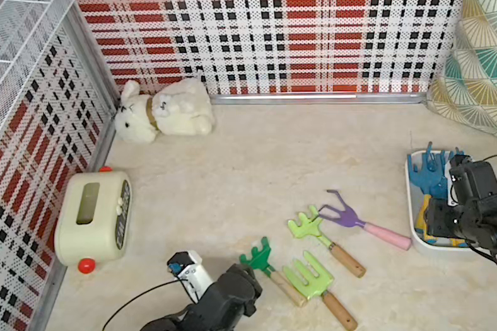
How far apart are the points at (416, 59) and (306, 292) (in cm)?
67.2
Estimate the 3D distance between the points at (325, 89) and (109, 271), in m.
0.706
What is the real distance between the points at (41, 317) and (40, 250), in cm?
13.1
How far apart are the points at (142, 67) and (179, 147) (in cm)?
25.1
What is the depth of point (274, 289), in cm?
90.6
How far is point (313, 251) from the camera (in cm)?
95.6
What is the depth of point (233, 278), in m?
0.671
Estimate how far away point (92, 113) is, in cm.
119.6
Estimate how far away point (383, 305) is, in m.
0.891
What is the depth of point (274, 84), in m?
1.273
